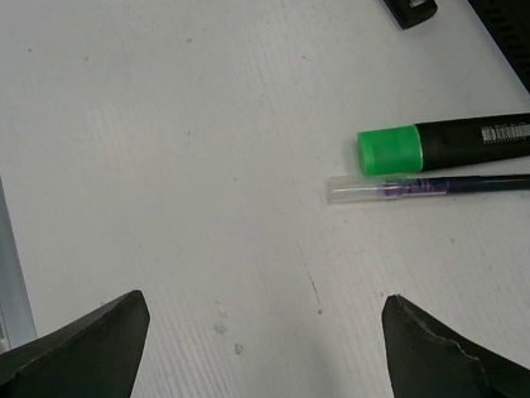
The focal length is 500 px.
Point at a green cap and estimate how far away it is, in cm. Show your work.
Location: (389, 150)
Endpoints: (360, 155), (420, 148)
Span in pixels = sqrt((420 - 360)^2 + (155 - 148)^2) = 60 px
True span: about 3.3 cm
Depth = focal length * true span / span in pixels = 500 * 3.3 / 60 = 27.5 cm
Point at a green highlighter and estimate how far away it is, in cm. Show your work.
Location: (423, 147)
Endpoints: (451, 121), (457, 165)
Span in pixels = sqrt((457 - 451)^2 + (165 - 121)^2) = 44 px
True span: about 2.5 cm
Depth = focal length * true span / span in pixels = 500 * 2.5 / 44 = 28.4 cm
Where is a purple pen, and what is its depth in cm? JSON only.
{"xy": [350, 188], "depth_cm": 27.3}
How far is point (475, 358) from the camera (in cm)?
9.5
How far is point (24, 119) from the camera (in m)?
0.301
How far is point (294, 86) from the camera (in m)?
0.296
